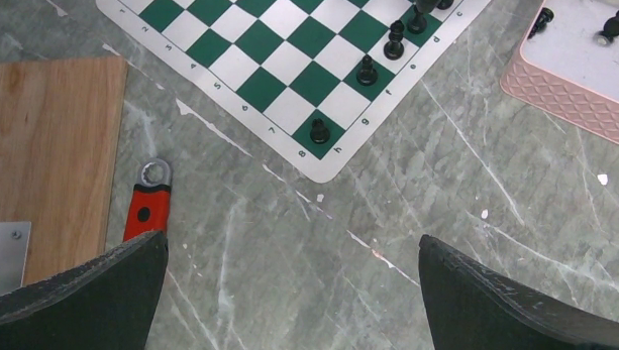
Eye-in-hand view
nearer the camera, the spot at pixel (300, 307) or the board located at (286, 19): spot at pixel (300, 307)
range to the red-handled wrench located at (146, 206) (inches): 15.3
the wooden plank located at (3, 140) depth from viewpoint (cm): 42.6
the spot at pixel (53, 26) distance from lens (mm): 477
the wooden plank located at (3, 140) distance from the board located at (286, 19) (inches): 12.0
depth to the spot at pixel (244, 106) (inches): 16.7
